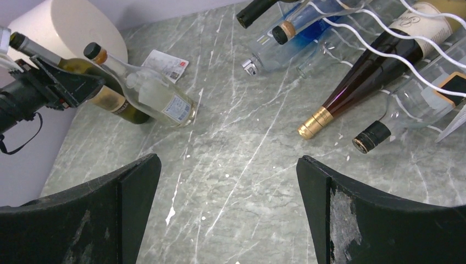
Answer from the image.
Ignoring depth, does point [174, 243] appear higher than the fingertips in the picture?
No
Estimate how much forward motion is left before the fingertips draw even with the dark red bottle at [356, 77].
~24.0 cm
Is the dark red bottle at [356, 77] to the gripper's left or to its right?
Right
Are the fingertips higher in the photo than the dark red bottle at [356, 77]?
No
